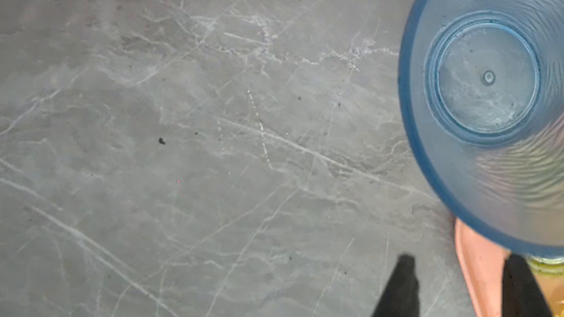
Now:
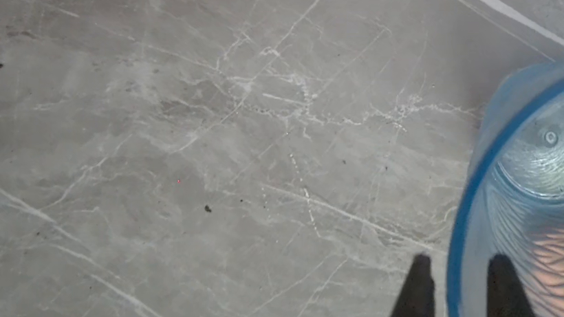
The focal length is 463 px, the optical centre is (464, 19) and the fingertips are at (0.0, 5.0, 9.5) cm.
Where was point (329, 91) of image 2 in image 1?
[289, 33]
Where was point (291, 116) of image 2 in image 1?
[251, 54]
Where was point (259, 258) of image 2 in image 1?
[210, 190]
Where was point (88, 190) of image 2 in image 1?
[37, 122]
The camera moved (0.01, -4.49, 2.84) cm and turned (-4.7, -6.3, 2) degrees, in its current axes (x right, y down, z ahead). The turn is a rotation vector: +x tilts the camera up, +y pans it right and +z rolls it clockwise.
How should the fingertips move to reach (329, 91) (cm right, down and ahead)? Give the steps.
Match in image 1: (289, 33)
Lens distortion: small
Without the rotation = (289, 33) rotated by (4.7, 6.3, -2) degrees = (345, 0)
Disparity in y = 0 - 91 = -91 px
Pixels from centre = 0 - 19 = -19 px
Depth = (focal length · move down - pixels from centre · move ahead) / disparity = (463 · (-4.49) - (-19) · 2.84) / (-91) = (-2078.87 - (-53.96)) / (-91) = -2024.91 / (-91) = 22.3 cm
Right of the camera ≈ -6.5 cm
Down from the camera ≈ 3.2 cm
From the fingertips = (right, down, depth) - fingertips = (-6.5, 3.2, 22.3) - (0.0, 5.0, 9.5) = (-6.5, -1.8, 12.8) cm
Between the fingers? no
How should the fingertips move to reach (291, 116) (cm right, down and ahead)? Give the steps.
Match in image 1: (251, 54)
Lens distortion: small
Without the rotation = (251, 54) rotated by (4.7, 6.3, -2) degrees = (311, 21)
Disparity in y = 21 - 116 = -95 px
Pixels from centre = 21 - 19 = 2 px
Depth = (focal length · move down - pixels from centre · move ahead) / disparity = (463 · (-4.49) - 2 · 2.84) / (-95) = (-2078.87 - 5.68) / (-95) = -2084.55 / (-95) = 21.9 cm
Right of the camera ≈ -8.2 cm
Down from the camera ≈ 4.3 cm
From the fingertips = (right, down, depth) - fingertips = (-8.2, 4.3, 21.9) - (0.0, 5.0, 9.5) = (-8.2, -0.7, 12.4) cm
Between the fingers? no
